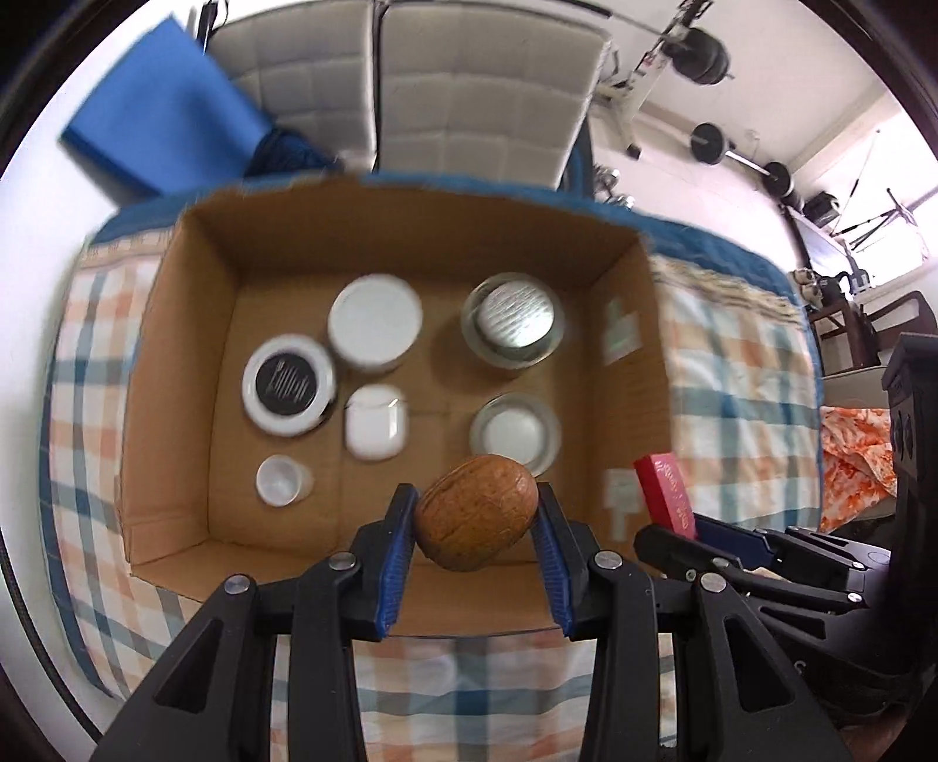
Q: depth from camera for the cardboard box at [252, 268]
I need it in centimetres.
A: ~26.1 centimetres
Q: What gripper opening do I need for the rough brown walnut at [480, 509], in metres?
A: ~0.028 metres
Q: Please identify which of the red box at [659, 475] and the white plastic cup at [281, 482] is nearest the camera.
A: The red box
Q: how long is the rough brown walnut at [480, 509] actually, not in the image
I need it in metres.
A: ~0.040 metres
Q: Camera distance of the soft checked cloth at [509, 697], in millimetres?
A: ~239 millimetres
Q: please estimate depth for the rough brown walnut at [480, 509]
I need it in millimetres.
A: ~97 millimetres
